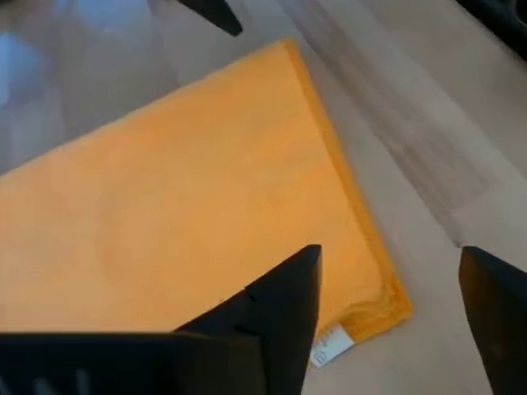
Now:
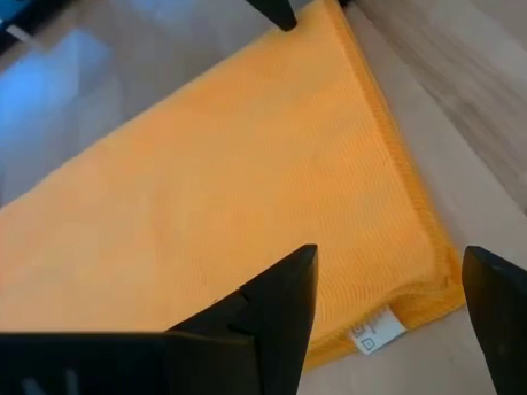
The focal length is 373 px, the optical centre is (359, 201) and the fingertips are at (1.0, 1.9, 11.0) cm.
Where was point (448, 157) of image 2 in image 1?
[392, 194]
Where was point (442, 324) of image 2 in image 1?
[385, 338]
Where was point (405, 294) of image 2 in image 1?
[356, 311]
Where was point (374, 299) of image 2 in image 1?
[329, 316]
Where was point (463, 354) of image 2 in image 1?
[410, 364]
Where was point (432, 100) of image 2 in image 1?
[378, 141]
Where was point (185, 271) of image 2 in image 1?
[137, 291]
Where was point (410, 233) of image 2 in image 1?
[361, 259]
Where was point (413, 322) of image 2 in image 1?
[360, 336]
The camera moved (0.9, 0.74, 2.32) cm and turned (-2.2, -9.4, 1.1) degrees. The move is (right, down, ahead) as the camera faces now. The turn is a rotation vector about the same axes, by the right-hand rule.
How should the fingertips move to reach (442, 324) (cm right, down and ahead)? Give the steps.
In image 1: (385, 338)
Lens distortion: small, but the point shifts too little to triangulate reliably
Depth ≈ 14.2 cm
Right of the camera = (x - centre x) · depth / focal length = (442 - 359) · 14.2 / 373 = 3.2 cm
Down from the camera = (y - centre y) · depth / focal length = (324 - 201) · 14.2 / 373 = 4.7 cm
Offset = (right, down, depth) - fingertips = (3.2, 4.7, 14.2) - (1.0, 1.9, 11.0) = (2.2, 2.8, 3.2) cm
Between the fingers? no
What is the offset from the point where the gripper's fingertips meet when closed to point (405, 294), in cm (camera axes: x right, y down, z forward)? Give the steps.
In image 1: (356, 311)
Lens distortion: small
With the camera's turn undone = (356, 311) rotated by (2.2, 9.4, -1.1) degrees = (419, 296)
Shift in x = 419 - 405 = 14 px
Pixels from centre = 419 - 359 = 60 px
Depth = (focal length · move right - pixels from centre · move ahead) / shift = (373 · 0.9 - 60 · 2.32) / 14 = (335.7 - 139.2) / 14 = 196.5 / 14 = 14.0 cm
Right of the camera = (x - centre x) · depth / focal length = (405 - 359) · 14.0 / 373 = 1.7 cm
Down from the camera = (y - centre y) · depth / focal length = (294 - 201) · 14.0 / 373 = 3.5 cm
Offset = (right, down, depth) - fingertips = (1.7, 3.5, 14.0) - (1.0, 1.9, 11.0) = (0.7, 1.6, 3.0) cm
Between the fingers? no
